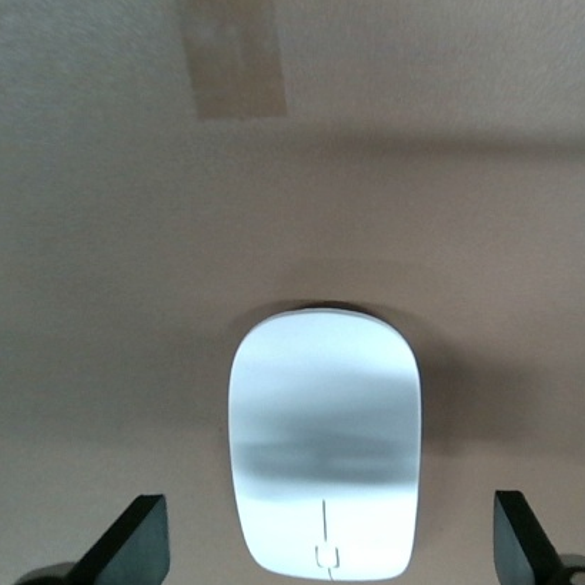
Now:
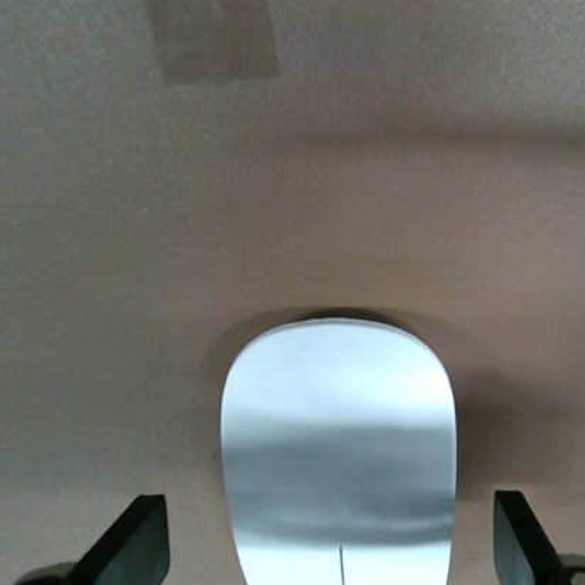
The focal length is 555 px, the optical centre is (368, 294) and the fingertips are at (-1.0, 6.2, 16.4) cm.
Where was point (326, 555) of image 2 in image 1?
[311, 509]
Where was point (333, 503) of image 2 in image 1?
[319, 465]
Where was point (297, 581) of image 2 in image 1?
[288, 536]
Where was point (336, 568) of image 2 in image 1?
[319, 522]
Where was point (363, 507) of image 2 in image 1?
[344, 464]
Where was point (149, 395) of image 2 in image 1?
[168, 370]
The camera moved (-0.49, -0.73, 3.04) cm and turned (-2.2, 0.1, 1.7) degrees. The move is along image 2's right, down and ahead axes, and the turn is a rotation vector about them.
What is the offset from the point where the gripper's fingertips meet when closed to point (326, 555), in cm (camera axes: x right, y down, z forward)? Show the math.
Same point in image 1: (311, 509)
Lens distortion: small
Corrected for the turn = (311, 509) rotated by (2.2, -0.1, -1.7) degrees = (317, 486)
Parallax in y = 486 - 555 = -69 px
Pixels from centre = 486 - 294 = 192 px
Depth = (focal length * move down - pixels from centre * move ahead) / parallax = (555 * (-0.73) - 192 * 3.04) / (-69) = (-405.15 - 583.68) / (-69) = -988.83 / (-69) = 14.3 cm
Right of the camera = (x - centre x) * depth / focal length = (326 - 368) * 14.3 / 555 = -1.1 cm
Down from the camera = (y - centre y) * depth / focal length = (555 - 294) * 14.3 / 555 = 6.7 cm
From the fingertips = (right, down, depth) - fingertips = (-1.1, 6.7, 14.3) - (-1.0, 6.2, 16.4) = (-0.1, 0.5, -2.1) cm
Between the fingers? yes
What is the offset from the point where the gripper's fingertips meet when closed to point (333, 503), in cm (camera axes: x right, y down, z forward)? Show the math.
Same point in image 1: (319, 465)
Lens distortion: small
Corrected for the turn = (319, 465) rotated by (2.2, -0.1, -1.7) degrees = (323, 443)
Parallax in y = 443 - 503 = -60 px
Pixels from centre = 443 - 294 = 149 px
Depth = (focal length * move down - pixels from centre * move ahead) / parallax = (555 * (-0.73) - 149 * 3.04) / (-60) = (-405.15 - 452.96) / (-60) = -858.11 / (-60) = 14.3 cm
Right of the camera = (x - centre x) * depth / focal length = (333 - 368) * 14.3 / 555 = -0.9 cm
Down from the camera = (y - centre y) * depth / focal length = (503 - 294) * 14.3 / 555 = 5.4 cm
From the fingertips = (right, down, depth) - fingertips = (-0.9, 5.4, 14.3) - (-1.0, 6.2, 16.4) = (0.1, -0.8, -2.1) cm
Between the fingers? yes
